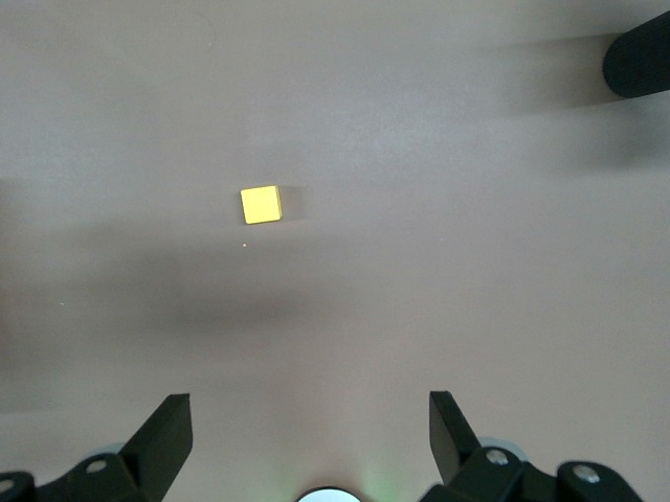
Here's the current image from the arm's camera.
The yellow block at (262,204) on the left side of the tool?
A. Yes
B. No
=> A
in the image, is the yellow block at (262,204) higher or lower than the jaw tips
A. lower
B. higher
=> B
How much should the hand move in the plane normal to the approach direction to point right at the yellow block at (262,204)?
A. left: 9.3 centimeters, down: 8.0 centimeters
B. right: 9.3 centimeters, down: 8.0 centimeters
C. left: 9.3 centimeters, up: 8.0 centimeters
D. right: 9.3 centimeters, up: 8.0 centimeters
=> C
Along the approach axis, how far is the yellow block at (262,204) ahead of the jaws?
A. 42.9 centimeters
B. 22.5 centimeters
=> A
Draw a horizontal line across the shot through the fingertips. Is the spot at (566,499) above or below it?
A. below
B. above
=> A
